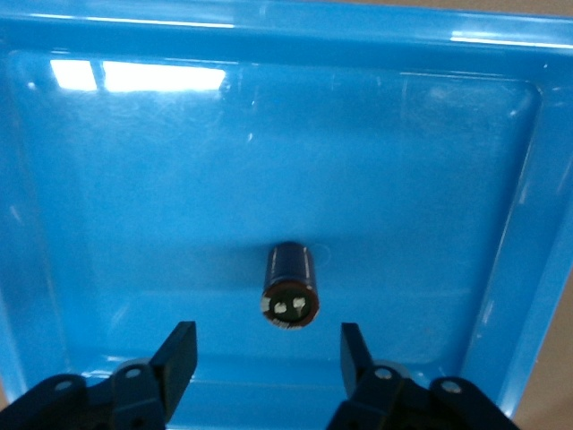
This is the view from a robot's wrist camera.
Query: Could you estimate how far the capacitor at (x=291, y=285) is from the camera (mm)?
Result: 174 mm.
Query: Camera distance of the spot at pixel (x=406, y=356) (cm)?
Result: 25.0 cm.
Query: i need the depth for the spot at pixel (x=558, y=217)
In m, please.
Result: 0.186 m.
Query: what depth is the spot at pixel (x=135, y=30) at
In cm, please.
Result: 15.2 cm.
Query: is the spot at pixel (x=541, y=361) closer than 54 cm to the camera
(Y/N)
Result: Y.
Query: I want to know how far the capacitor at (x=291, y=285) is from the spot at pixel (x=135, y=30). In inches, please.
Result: 5.4 in.
